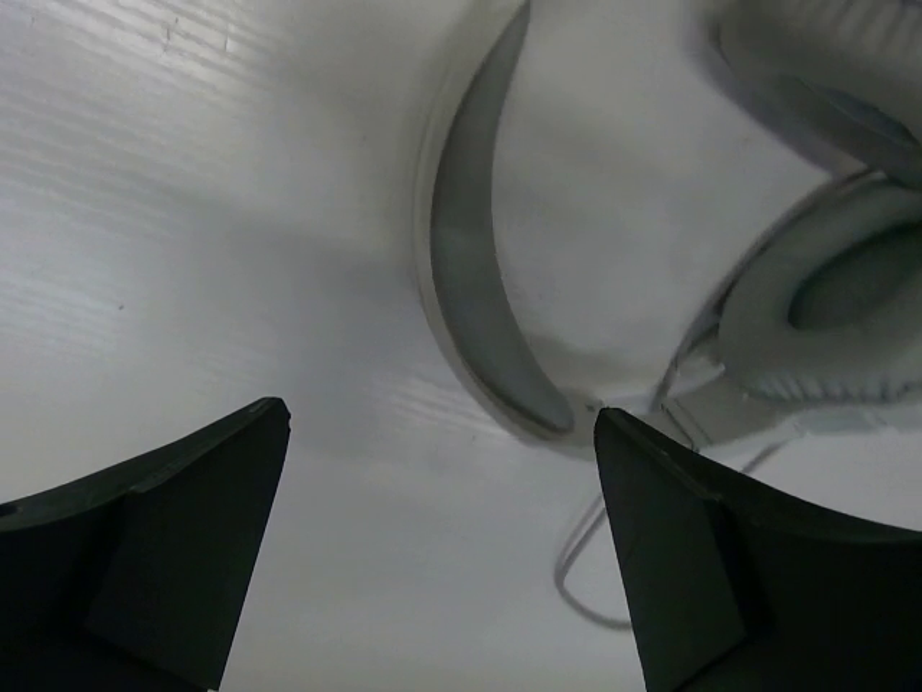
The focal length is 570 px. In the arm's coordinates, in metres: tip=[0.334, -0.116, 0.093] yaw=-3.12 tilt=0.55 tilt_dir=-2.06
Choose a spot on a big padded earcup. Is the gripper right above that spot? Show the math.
Big padded earcup: at (821, 320)
Spot straight below the gripper: (388, 315)
Offset right in the image ≈ 0.160 m
Offset up in the image ≈ 0.001 m
Image right, in the arm's axes = (cos(yaw), sin(yaw)) = (cos(-3.12), sin(-3.12)) = (-1.000, -0.022)
Image up, in the arm's axes = (-sin(yaw), cos(yaw)) = (0.022, -1.000)
Move = offset right × image right + offset up × image up = 0.160 × (-1.000, -0.022) + 0.001 × (0.022, -1.000) = (-0.160, -0.005) m
New position = tip + move = (0.334, -0.116) + (-0.160, -0.005) = (0.174, -0.121) m
Length of the move = √((-0.160)² + (-0.005)²) = 0.160 m
Lined up (within 0.02 m)? 0.160 ≥ 0.02, so no
